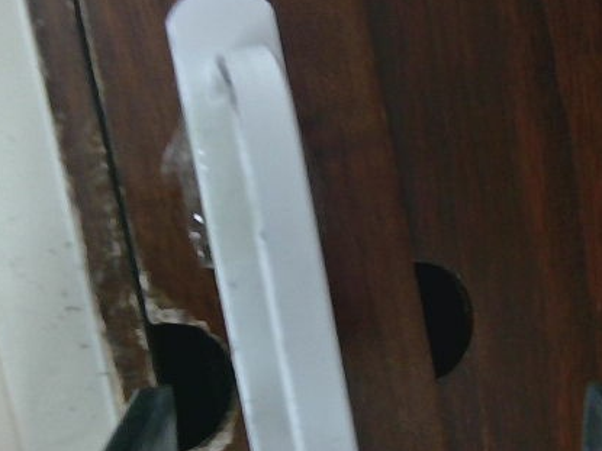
(1) In order to align with the long white bar handle @ (x=274, y=309), should the arm translate left or right?
Solution: Left, that's it.
